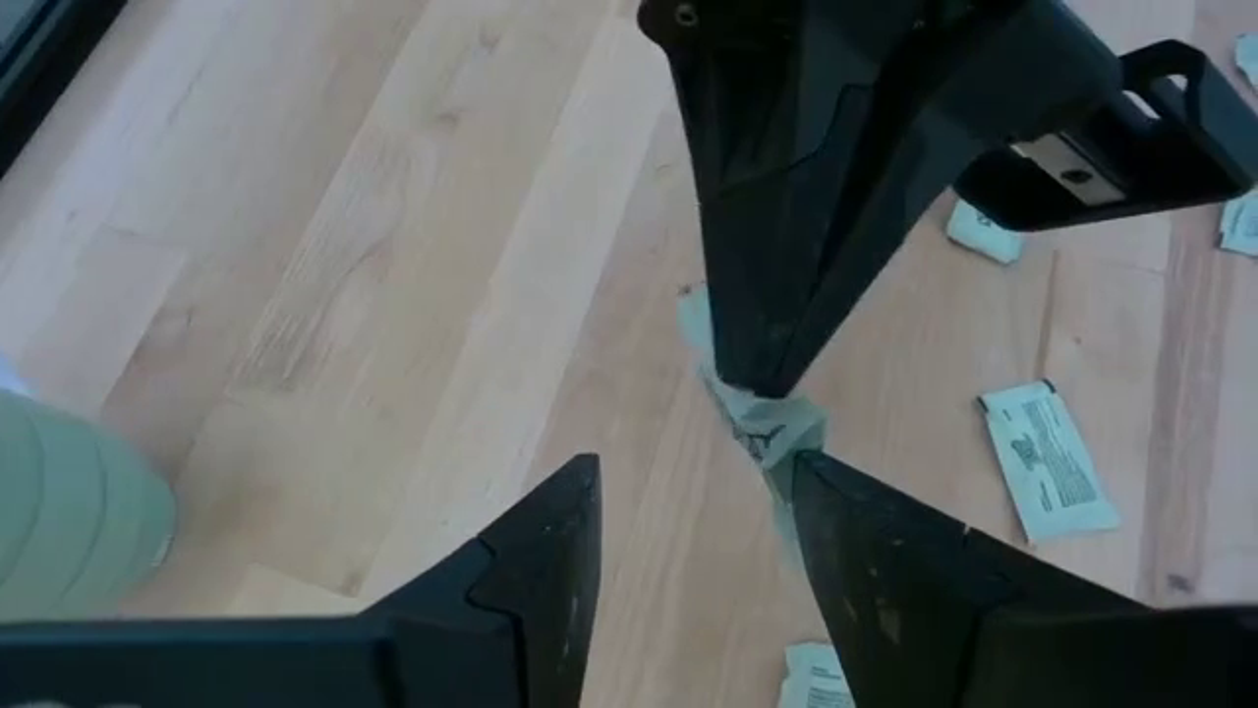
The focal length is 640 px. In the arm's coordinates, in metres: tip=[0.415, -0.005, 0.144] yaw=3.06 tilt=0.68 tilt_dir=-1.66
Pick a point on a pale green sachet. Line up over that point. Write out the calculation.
Pale green sachet: pixel (771, 421)
Where the gripper would land: (660, 534)
Error right in the image: about 0.013 m
Error up in the image: about 0.009 m
Image right, in the arm's axes = (cos(yaw), sin(yaw)) = (cos(3.06), sin(3.06)) = (-0.997, 0.082)
Image up, in the arm's axes = (-sin(yaw), cos(yaw)) = (-0.082, -0.997)
Move = error right * image right + error up * image up = 0.013 * (-0.997, 0.082) + 0.009 * (-0.082, -0.997) = (-0.014, -0.008) m
Target = tip + move = (0.415, -0.005) + (-0.014, -0.008) = (0.401, -0.013) m
Distance to move = sqrt((-0.014)^2 + (-0.008)^2) = 0.016 m
Lined up before moving (within 0.02 m)? 0.016 < 0.02, so yes
